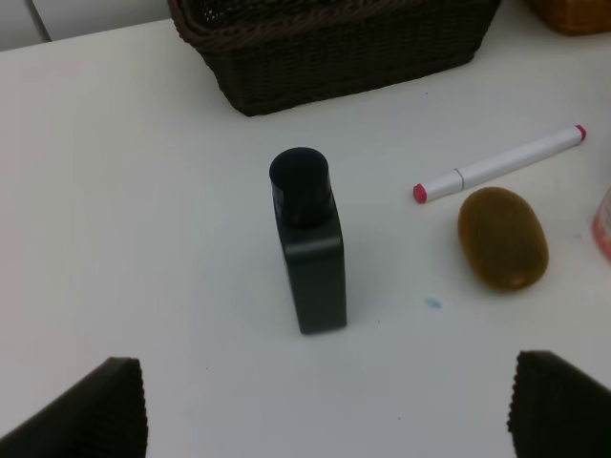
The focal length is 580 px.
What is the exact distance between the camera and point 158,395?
38.8 centimetres

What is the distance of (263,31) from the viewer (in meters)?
0.441

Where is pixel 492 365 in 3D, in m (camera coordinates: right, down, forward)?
(0.119, 0.088, 0.384)

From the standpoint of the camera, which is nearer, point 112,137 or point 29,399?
point 29,399

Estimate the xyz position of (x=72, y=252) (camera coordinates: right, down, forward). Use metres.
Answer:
(-0.189, 0.015, 0.462)

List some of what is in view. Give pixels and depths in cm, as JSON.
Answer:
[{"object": "dark olive-brown basket", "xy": [333, 49], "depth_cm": 48.2}, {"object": "dark green pump bottle", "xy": [307, 243], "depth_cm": 32.0}, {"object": "brown kiwi", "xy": [503, 239], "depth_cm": 39.4}]

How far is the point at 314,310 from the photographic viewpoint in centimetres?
37.2

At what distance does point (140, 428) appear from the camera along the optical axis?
0.120m

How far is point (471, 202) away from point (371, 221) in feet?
0.256

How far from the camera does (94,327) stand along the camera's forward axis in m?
0.421

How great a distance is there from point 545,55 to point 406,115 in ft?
0.512

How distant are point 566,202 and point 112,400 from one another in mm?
428

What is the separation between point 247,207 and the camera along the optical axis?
1.566 ft

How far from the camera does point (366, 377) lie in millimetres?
385

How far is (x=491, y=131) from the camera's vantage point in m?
0.508

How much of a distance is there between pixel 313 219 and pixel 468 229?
144 mm

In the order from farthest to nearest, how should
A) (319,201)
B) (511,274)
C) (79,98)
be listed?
(79,98) > (511,274) > (319,201)

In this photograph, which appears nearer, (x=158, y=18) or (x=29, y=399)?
(x=29, y=399)
